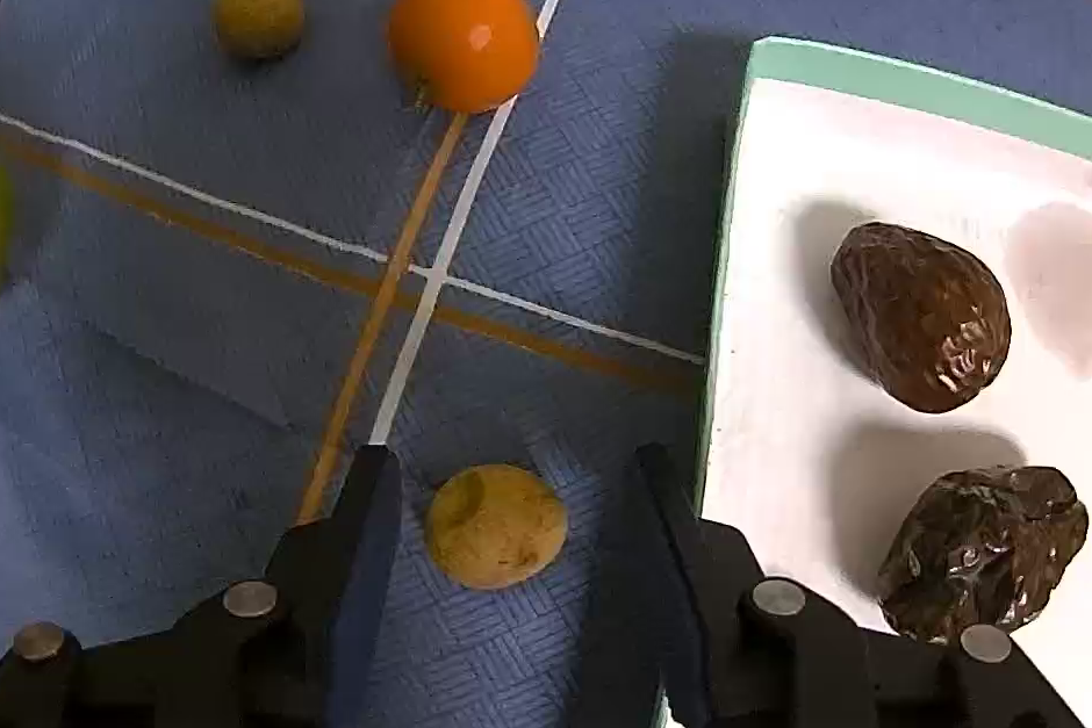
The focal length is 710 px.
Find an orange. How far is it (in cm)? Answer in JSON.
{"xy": [465, 37], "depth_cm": 14.9}
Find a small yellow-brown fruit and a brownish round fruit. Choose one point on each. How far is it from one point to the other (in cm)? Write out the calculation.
Small yellow-brown fruit: pixel (494, 525), depth ≈ 12.2 cm
Brownish round fruit: pixel (259, 11), depth ≈ 16.9 cm
Gap in the image plane ≈ 13.0 cm
Depth gap = 16.9 − 12.2 = 4.7 cm
Straight-line distance = √(gap in the image plane² + depth gap²) = √(13.0² + 4.7²) = 13.8 cm
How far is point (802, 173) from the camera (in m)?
0.162
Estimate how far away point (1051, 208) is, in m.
0.156
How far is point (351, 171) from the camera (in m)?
0.169
